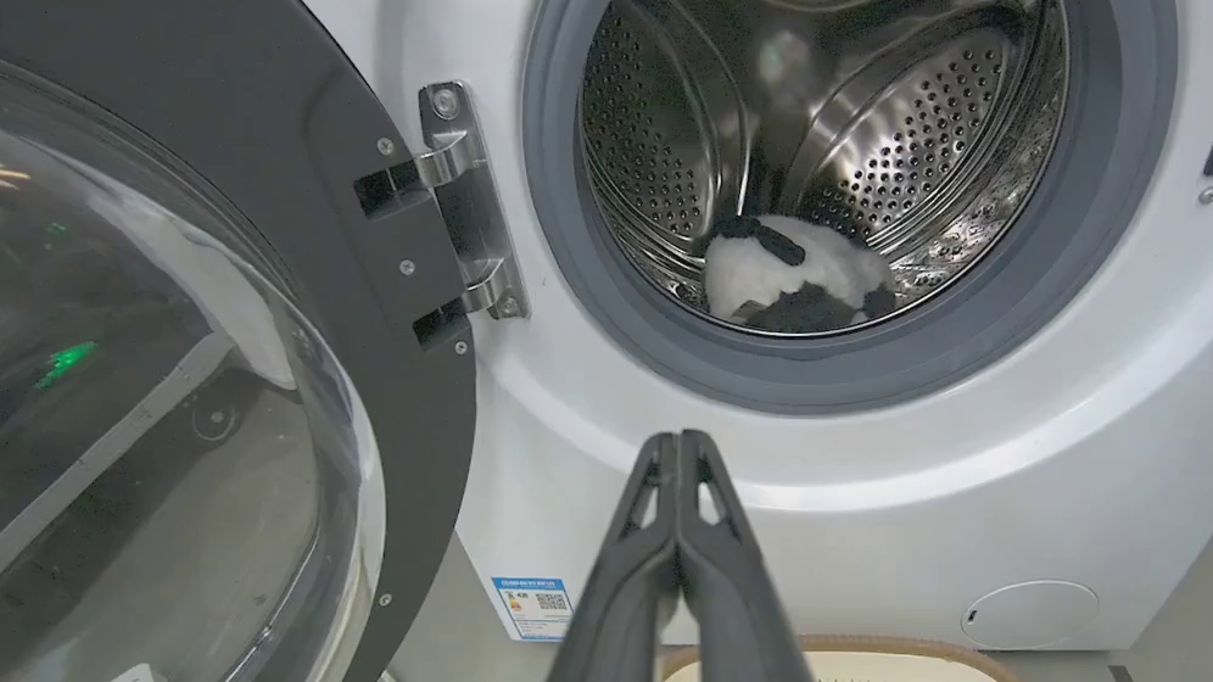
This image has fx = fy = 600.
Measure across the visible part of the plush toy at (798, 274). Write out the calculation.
Real span ≈ 18.0 cm
Endpoints: (705, 274), (890, 274)
Span in the image = 890 - 705 = 185 px
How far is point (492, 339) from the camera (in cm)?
41.1
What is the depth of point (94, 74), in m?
0.191
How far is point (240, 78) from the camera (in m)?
0.225
